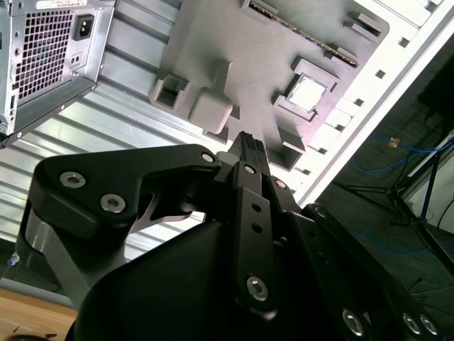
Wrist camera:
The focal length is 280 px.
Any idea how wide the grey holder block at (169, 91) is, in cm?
3.5

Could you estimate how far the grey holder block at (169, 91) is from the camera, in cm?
34.3

